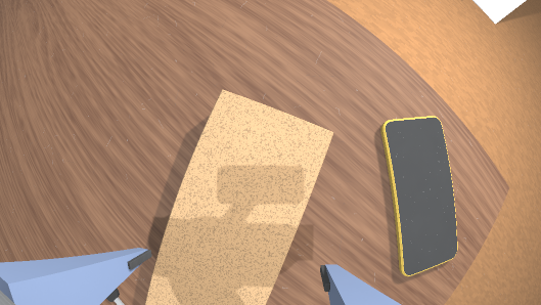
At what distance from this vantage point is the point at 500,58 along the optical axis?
99.2 cm

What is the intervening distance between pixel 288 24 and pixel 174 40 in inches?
5.03

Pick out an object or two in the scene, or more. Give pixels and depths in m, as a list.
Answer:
- key (120, 303): 0.193 m
- box (235, 217): 0.182 m
- phone (420, 192): 0.204 m

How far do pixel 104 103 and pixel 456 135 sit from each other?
40.3 centimetres

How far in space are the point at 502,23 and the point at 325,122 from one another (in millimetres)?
2133

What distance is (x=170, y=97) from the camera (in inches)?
8.98

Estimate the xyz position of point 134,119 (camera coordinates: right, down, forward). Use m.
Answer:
(-0.142, -0.036, 0.226)

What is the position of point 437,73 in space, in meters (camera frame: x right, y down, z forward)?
(0.817, -0.409, 0.962)

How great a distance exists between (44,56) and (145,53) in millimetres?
221

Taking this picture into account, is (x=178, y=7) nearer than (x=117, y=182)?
No

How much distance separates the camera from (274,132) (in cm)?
19.2

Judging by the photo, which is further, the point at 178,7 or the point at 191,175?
the point at 178,7

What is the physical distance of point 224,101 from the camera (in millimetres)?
196

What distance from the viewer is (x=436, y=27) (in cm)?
100.7

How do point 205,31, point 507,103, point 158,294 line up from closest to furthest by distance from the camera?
point 158,294, point 205,31, point 507,103

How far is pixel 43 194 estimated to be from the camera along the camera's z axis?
0.21 m

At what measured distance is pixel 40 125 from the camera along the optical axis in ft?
0.75

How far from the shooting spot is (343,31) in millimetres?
238
